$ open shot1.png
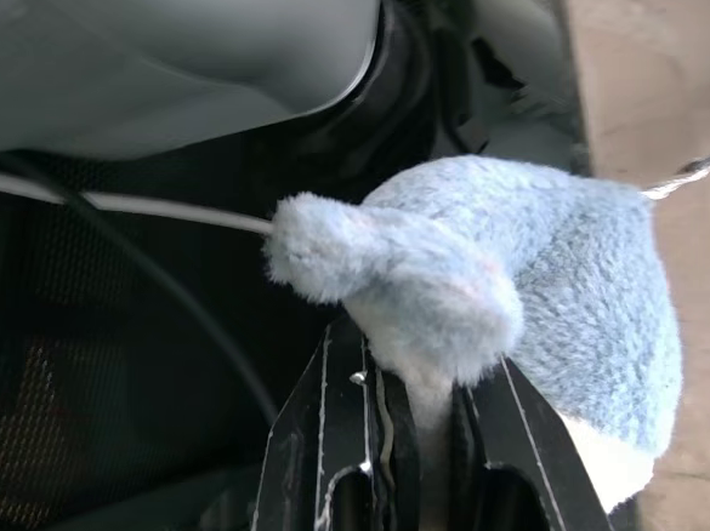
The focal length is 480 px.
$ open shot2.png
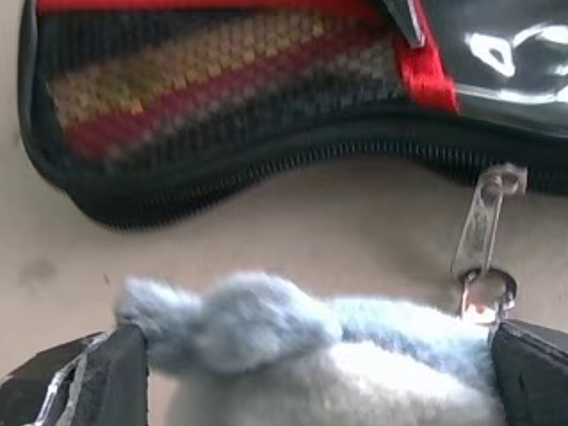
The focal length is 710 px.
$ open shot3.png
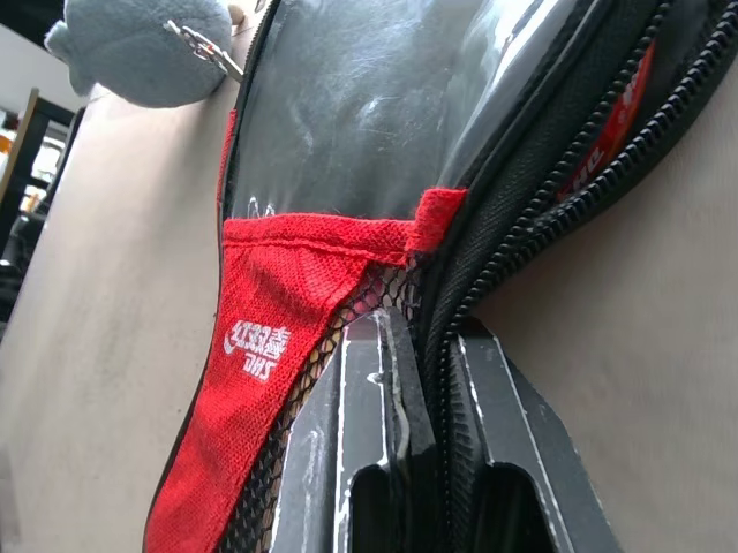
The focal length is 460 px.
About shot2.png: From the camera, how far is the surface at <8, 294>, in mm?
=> 194
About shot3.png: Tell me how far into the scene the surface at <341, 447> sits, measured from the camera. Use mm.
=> 60
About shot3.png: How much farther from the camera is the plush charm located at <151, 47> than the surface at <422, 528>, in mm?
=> 175
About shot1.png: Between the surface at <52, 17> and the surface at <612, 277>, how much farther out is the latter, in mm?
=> 27
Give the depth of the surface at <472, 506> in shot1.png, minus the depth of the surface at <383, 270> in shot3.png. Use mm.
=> -32
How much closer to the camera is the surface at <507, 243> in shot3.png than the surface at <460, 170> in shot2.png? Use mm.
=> 96
